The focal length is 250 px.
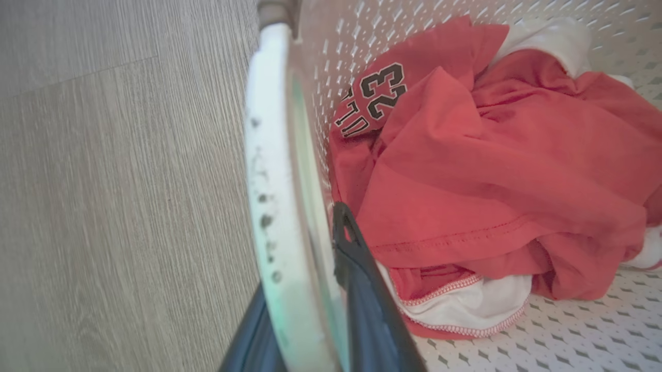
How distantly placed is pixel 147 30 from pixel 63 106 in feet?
0.341

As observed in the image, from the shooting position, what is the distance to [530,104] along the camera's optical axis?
0.157 m

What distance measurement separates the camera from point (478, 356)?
0.142m

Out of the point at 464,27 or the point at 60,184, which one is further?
the point at 60,184

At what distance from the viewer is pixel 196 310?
0.692 ft

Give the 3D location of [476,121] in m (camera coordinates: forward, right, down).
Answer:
(0.130, 0.076, -0.029)

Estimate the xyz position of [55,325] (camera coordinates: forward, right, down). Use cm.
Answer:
(20.8, -24.5, 13.4)

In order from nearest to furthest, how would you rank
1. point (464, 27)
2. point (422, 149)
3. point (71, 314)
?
point (422, 149), point (464, 27), point (71, 314)

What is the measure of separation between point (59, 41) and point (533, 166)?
1.295ft

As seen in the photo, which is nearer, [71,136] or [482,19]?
[482,19]

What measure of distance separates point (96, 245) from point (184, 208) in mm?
86

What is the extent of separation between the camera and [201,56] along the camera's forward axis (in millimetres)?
226

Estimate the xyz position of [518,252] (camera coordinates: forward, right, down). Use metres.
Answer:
(0.153, 0.118, 0.048)

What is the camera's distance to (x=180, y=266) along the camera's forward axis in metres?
0.213

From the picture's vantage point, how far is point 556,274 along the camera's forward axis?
16.1 cm

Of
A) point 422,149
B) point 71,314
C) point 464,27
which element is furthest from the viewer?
point 71,314

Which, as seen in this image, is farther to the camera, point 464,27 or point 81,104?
point 81,104

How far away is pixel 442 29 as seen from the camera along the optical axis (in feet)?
0.511

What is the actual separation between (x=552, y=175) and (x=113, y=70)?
1.123 ft

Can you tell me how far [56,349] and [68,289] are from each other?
0.058 meters

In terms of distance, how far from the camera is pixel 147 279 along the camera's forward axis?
21.2 cm

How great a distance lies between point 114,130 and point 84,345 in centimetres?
19.3

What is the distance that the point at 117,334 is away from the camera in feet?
0.686
